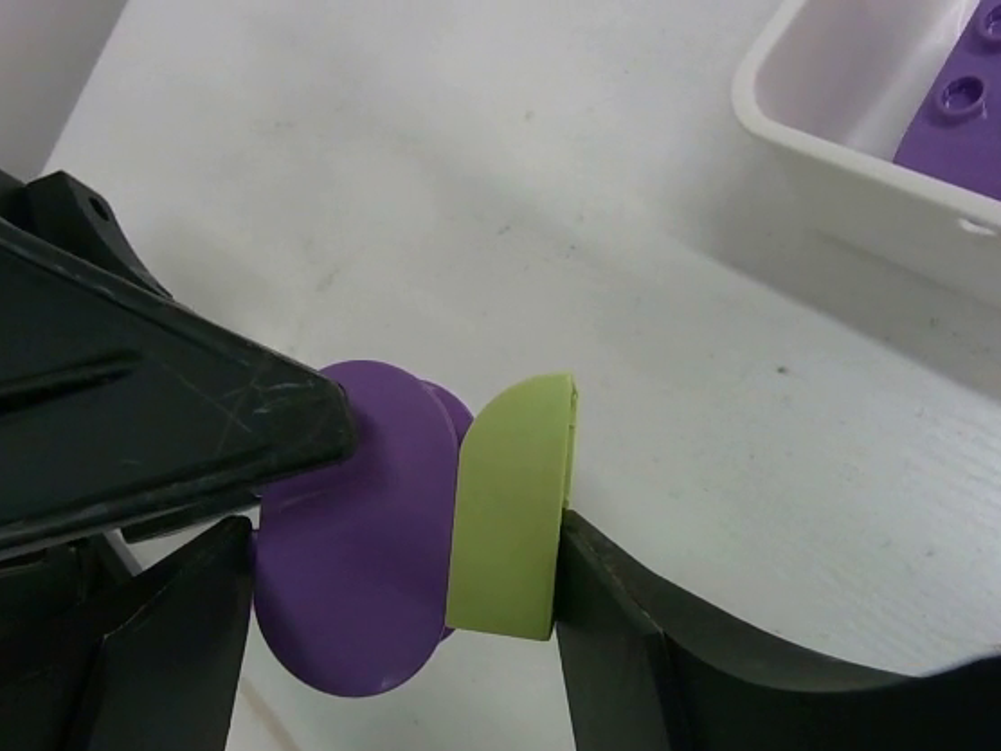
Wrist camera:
Question: Putting the purple lego at (x=951, y=143) into the spot the yellow-green block at (x=515, y=472) currently occupies means moving it which way in the image, left or right?
Answer: left

Question: If the photo were rotated a quarter turn counterclockwise, would the white tray at (x=830, y=85) end up nearer the bottom or top?
Answer: top

Question: If the photo were flipped horizontally, which side would the purple lego at (x=951, y=143) be on, right or left?
Answer: left

Question: Sorting by position in the frame with the highest in the image listed first, which of the purple lego at (x=951, y=143) or the yellow-green block at (x=515, y=472) comes first?
Answer: the purple lego

